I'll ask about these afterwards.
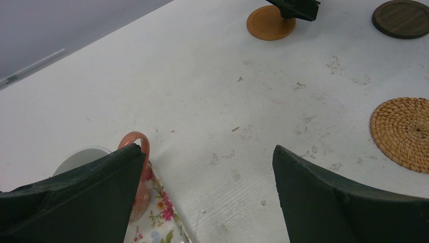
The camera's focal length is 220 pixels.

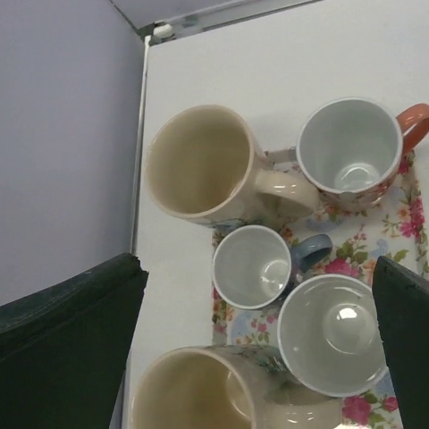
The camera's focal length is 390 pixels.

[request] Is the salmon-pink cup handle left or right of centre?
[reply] right
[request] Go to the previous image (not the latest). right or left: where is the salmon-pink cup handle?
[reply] left
